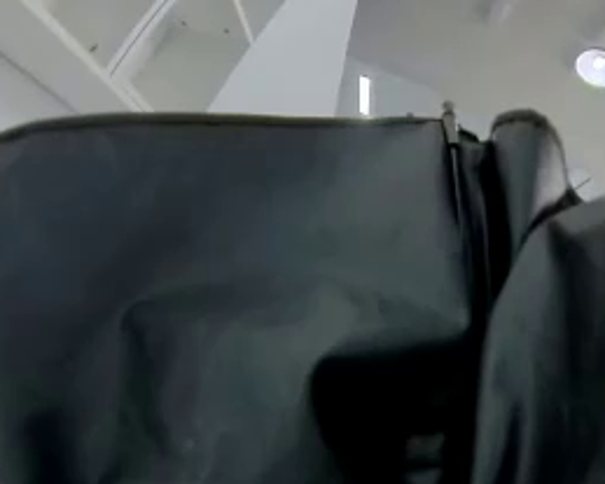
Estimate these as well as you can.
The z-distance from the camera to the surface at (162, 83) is 0.90 m.
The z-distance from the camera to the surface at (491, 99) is 5.56 m.
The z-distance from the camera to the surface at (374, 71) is 6.05 m.
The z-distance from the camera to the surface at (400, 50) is 5.68 m.
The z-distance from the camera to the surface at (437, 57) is 5.54 m.
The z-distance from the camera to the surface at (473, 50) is 5.29 m.
